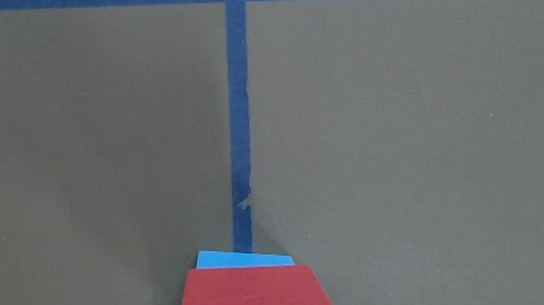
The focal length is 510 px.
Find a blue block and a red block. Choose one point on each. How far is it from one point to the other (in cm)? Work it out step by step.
Blue block: pixel (209, 258), depth: about 25.5 cm
Red block: pixel (258, 298), depth: about 18.1 cm
Gap in the image plane: about 2.1 cm
Depth gap = 25.5 - 18.1 = 7.4 cm
Straight-line distance = sqrt(gap in the image plane^2 + depth gap^2) = sqrt(2.1^2 + 7.4^2) = 7.7 cm
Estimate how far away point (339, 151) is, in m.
0.256
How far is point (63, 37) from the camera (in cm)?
24.7
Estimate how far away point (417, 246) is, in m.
0.262
